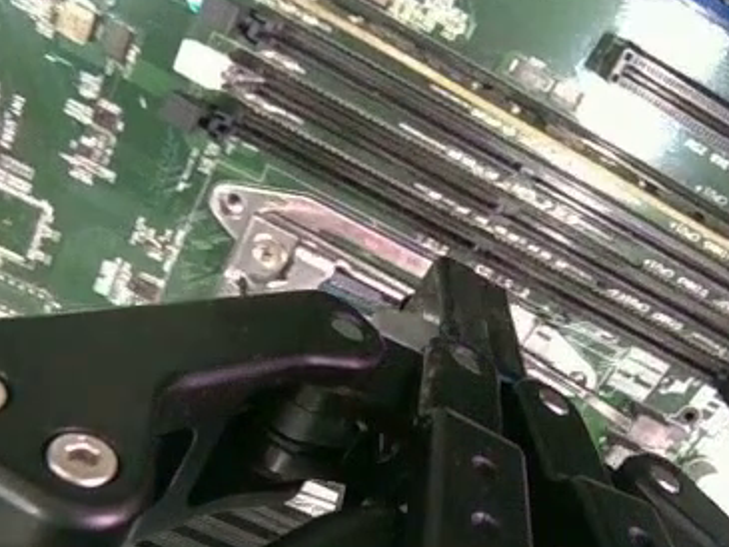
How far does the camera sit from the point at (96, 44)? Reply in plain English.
The depth of the point at (96, 44) is 17.8 cm.
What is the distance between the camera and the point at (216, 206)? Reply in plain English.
The z-distance from the camera to the point at (216, 206) is 18.8 cm.
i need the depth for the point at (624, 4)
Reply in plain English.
The distance between the lens and the point at (624, 4) is 16.7 cm.
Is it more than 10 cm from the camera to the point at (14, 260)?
yes
